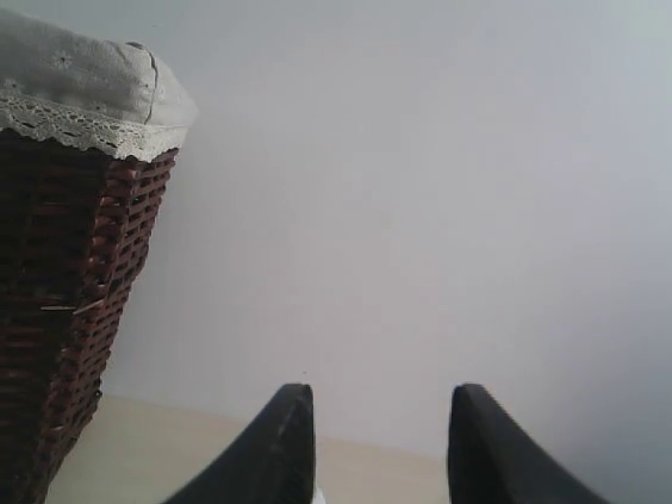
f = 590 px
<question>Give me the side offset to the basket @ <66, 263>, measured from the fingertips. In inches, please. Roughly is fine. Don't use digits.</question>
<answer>Eight inches to the left.</answer>
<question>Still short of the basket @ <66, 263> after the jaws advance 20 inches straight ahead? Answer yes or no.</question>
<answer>No.</answer>
